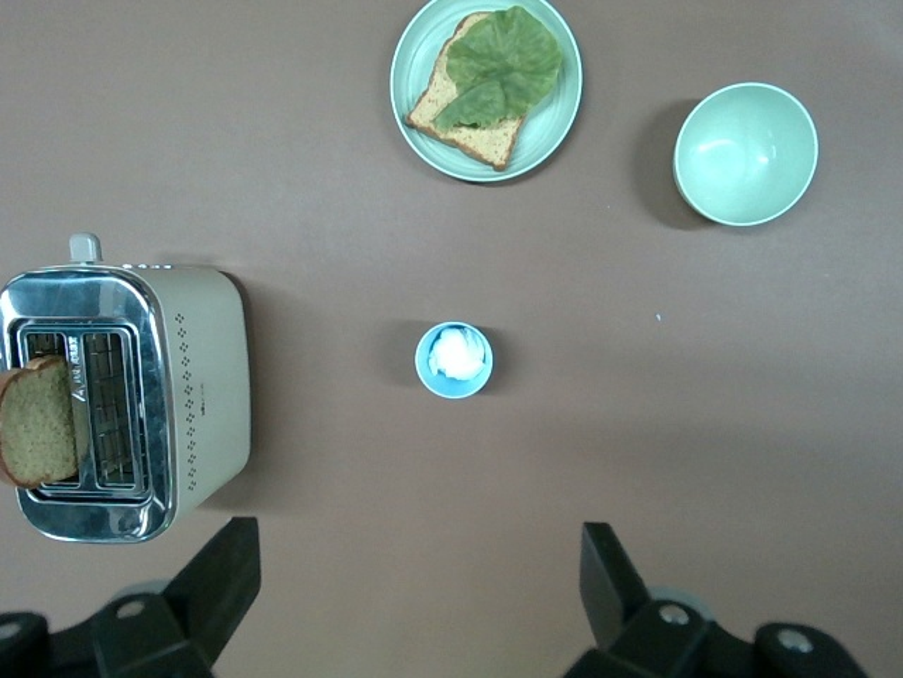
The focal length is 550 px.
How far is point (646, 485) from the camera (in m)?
0.631
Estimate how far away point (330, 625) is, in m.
0.685
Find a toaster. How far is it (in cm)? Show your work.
Pixel: (151, 339)
Opposite edges: (121, 266), (130, 541)
Size in the image = sqrt((130 - 121)^2 + (541 - 266)^2) = 275 px
Actual size ≈ 25.0 cm
Distance = focal length * actual size / size in the image = 550 * 25.0 / 275 = 50.0 cm
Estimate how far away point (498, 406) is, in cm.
63.3
